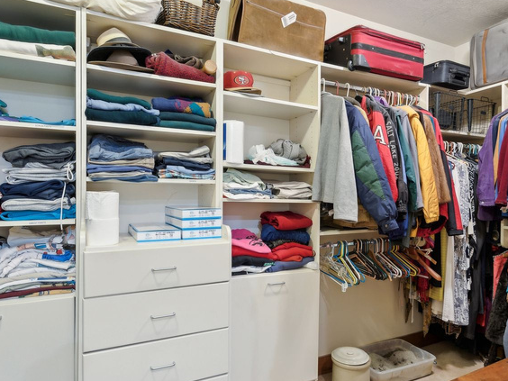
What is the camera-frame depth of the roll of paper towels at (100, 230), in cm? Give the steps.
Edges: (85, 232), (119, 232)
Physical size across the view ≈ 13.9 cm
Size in the image = 119 - 85 = 34 px
Focal length ≈ 360 px
Depth = focal length * physical size / size in the image = 360 * 13.9 / 34 = 147.2 cm
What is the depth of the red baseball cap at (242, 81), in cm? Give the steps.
Edges: (223, 87), (261, 91)
Physical size across the view ≈ 20.5 cm
Size in the image = sqrt((261 - 223)^2 + (91 - 87)^2) = 38 px
Depth = focal length * physical size / size in the image = 360 * 20.5 / 38 = 194.2 cm
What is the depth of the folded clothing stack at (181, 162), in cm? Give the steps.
Edges: (156, 164), (212, 162)
Physical size across the view ≈ 28.6 cm
Size in the image = sqrt((212 - 156)^2 + (164 - 162)^2) = 56 px
Depth = focal length * physical size / size in the image = 360 * 28.6 / 56 = 183.9 cm
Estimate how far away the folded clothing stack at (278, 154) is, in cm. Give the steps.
Edges: (247, 154), (309, 156)
Physical size across the view ≈ 37.0 cm
Size in the image = sqrt((309 - 247)^2 + (156 - 154)^2) = 62 px
Depth = focal length * physical size / size in the image = 360 * 37.0 / 62 = 214.8 cm
